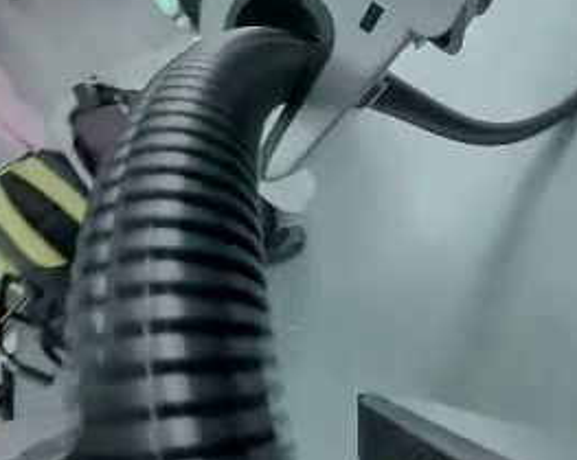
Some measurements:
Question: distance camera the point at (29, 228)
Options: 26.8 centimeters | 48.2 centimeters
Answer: 48.2 centimeters

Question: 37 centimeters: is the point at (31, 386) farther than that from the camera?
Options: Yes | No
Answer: Yes

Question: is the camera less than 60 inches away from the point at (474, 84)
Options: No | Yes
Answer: Yes

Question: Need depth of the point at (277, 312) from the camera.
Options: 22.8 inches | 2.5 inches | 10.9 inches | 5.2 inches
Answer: 22.8 inches

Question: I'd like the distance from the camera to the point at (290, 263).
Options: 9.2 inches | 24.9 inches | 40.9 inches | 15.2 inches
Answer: 24.9 inches

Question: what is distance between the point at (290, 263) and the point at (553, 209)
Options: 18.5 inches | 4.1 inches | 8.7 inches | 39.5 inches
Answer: 18.5 inches

